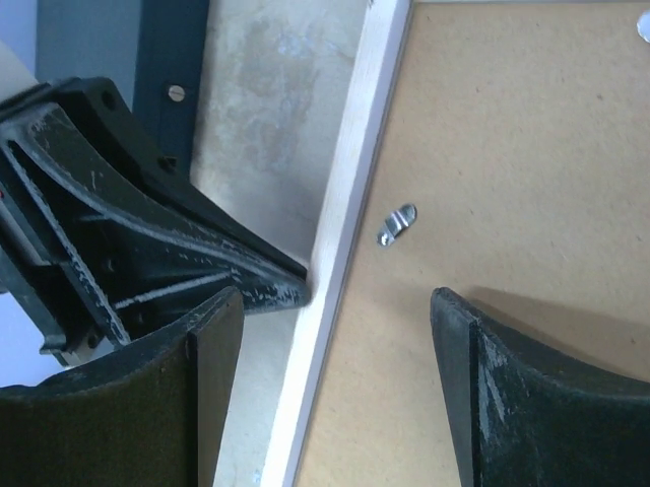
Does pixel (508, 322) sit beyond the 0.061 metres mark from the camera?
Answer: yes
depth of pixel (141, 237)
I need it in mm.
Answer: 173 millimetres.
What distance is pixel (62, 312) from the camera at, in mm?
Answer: The depth is 172 millimetres.
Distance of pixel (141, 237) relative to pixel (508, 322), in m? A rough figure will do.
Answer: The distance is about 0.14 metres.
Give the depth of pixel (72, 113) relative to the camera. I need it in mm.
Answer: The depth is 162 millimetres.
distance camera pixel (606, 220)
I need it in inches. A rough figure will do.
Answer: The depth is 5 inches.
